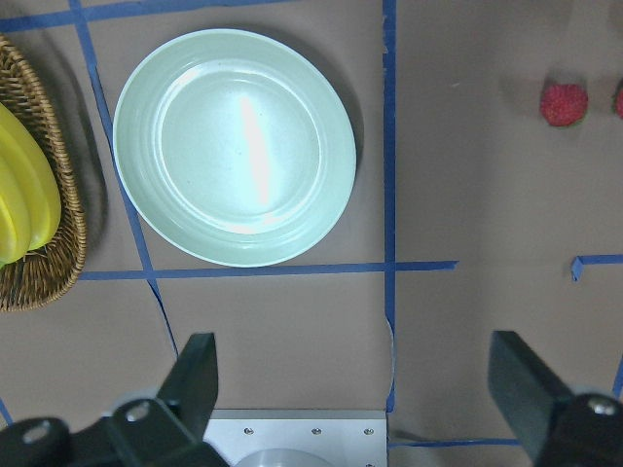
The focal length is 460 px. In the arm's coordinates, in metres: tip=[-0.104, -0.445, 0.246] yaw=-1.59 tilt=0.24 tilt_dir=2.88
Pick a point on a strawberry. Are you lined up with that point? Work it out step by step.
Strawberry: pixel (563, 101)
Spot straight below the gripper: (355, 159)
Offset right in the picture ~ 0.149 m
Offset up in the picture ~ 0.043 m
Picture right, in the arm's axes = (cos(yaw), sin(yaw)) = (cos(-1.59), sin(-1.59)) = (-0.019, -1.000)
Picture up, in the arm's axes = (-sin(yaw), cos(yaw)) = (1.000, -0.019)
Move = offset right * picture right + offset up * picture up = 0.149 * (-0.019, -1.000) + 0.043 * (1.000, -0.019) = (0.040, -0.150) m
Goal = tip + move = (-0.104, -0.445) + (0.040, -0.150) = (-0.064, -0.595) m
Distance to move = sqrt(0.040**2 + (-0.150)**2) = 0.155 m
Lined up (within 0.02 m)? 0.155 >= 0.02, so no
